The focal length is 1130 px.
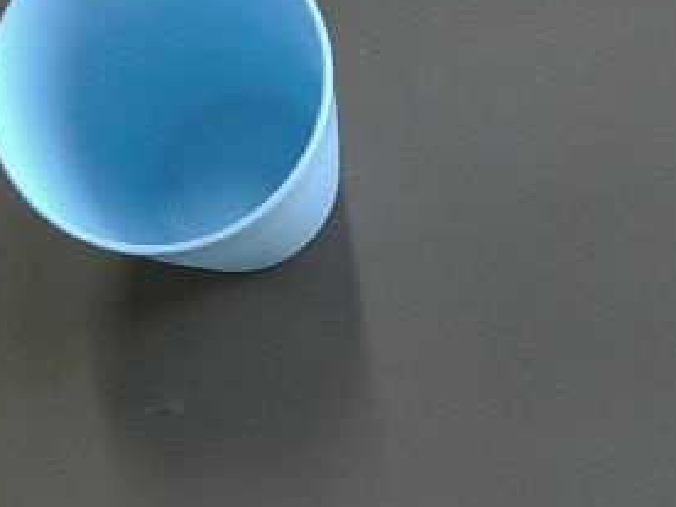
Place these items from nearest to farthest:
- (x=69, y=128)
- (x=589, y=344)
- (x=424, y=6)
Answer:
1. (x=69, y=128)
2. (x=589, y=344)
3. (x=424, y=6)

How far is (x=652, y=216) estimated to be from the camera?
1.031 feet

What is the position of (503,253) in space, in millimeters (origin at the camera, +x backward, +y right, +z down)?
(-318, 47, 0)

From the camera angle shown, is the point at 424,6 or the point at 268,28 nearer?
the point at 268,28

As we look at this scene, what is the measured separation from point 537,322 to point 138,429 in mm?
117

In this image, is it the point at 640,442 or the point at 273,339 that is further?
the point at 273,339

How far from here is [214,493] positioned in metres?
0.317

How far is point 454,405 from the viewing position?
31.2 centimetres

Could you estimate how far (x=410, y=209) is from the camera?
32.5 centimetres

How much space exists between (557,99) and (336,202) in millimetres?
69

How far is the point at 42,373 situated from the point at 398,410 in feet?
0.340

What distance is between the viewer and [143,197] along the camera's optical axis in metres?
0.326

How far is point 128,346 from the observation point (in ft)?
1.080

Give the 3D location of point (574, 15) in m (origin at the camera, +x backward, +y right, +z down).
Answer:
(-0.328, 0.068, -0.068)

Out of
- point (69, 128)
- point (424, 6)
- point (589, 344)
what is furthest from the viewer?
point (424, 6)

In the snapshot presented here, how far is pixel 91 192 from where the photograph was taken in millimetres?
294

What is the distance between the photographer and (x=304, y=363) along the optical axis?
0.321 meters

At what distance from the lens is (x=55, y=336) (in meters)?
0.333

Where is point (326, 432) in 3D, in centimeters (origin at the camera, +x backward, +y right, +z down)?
(-31.6, -0.3, 5.0)

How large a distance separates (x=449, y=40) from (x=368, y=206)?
0.176 feet

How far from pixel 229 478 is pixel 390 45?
0.133m

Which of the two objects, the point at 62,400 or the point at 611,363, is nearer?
the point at 611,363

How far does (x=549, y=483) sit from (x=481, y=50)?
0.125m
